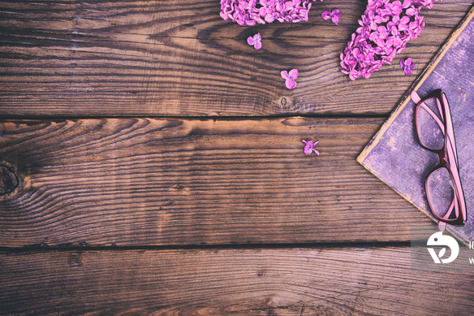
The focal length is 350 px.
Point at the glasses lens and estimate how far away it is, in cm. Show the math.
Pixel: (440, 192)
Edge pixels: (439, 168), (441, 218)
Apparent span = √((441 − 439)² + (218 − 168)²) = 50 px
Real span ≈ 5.1 cm
Depth = focal length × real span / apparent span = 350 × 5.1 / 50 = 35.7 cm
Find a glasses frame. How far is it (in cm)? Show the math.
Pixel: (443, 157)
Edge pixels: (432, 92), (454, 223)
Apparent span = √((454 − 432)² + (223 − 92)²) = 133 px
Real span ≈ 13.2 cm
Depth = focal length × real span / apparent span = 350 × 13.2 / 133 = 34.7 cm
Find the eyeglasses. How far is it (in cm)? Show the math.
Pixel: (448, 157)
Edge pixels: (428, 93), (451, 223)
Apparent span = √((451 − 428)² + (223 − 93)²) = 132 px
Real span ≈ 13.4 cm
Depth = focal length × real span / apparent span = 350 × 13.4 / 132 = 35.5 cm
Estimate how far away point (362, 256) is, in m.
0.367
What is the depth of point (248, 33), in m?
0.351
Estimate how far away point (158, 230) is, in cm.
36.6
